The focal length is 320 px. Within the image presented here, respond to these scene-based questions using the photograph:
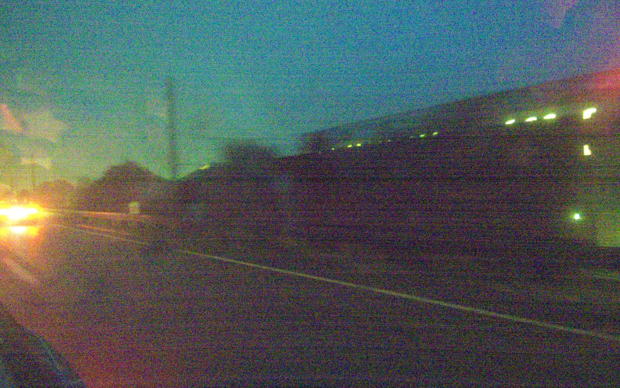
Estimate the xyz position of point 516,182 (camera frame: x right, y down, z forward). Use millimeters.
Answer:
(3345, -163, 5111)

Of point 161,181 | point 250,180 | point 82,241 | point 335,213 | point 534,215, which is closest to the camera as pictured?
point 534,215

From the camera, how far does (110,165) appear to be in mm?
19201

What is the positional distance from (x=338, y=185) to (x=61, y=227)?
1803cm

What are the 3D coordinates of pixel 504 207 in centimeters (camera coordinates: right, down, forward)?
(325, 23, 524)

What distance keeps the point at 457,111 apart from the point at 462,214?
69.6 inches

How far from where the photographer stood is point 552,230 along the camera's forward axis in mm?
4836

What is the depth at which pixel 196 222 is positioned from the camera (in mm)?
10631

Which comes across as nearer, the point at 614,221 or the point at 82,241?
the point at 614,221

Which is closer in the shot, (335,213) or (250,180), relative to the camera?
(335,213)

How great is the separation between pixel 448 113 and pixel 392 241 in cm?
255

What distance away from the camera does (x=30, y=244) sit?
11.1 meters

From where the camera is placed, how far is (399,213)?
6.45m

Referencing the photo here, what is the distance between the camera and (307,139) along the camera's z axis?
7.95m

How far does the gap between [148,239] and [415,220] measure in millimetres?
10506

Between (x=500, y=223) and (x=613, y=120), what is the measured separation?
1991 mm

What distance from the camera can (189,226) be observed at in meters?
10.9

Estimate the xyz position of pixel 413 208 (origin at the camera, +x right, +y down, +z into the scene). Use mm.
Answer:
(2101, 282, 6240)

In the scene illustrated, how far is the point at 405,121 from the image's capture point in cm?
686

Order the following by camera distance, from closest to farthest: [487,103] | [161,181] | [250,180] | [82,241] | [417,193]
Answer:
[487,103], [417,193], [250,180], [82,241], [161,181]

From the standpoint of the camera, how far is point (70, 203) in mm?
25062

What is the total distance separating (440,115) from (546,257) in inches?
126

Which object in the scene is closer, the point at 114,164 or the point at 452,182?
the point at 452,182
